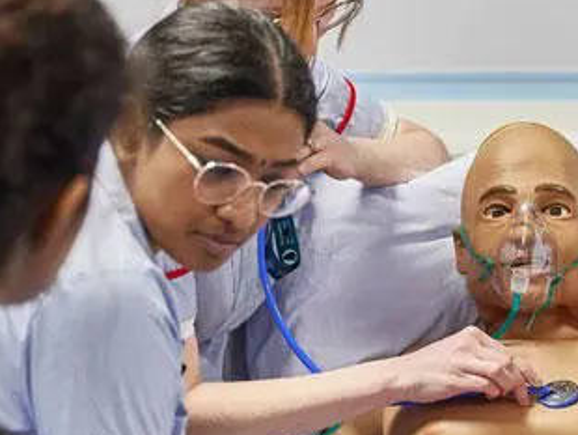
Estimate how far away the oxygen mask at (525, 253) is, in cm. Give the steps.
Edges: (527, 200), (507, 297)
Real size ≈ 16.9 cm
Size in the image = √((527 − 507)² + (297 − 200)²) = 99 px
Focal length ≈ 1730 px
Depth = focal length × real size ÷ size in the image = 1730 × 16.9 ÷ 99 = 295.3 cm
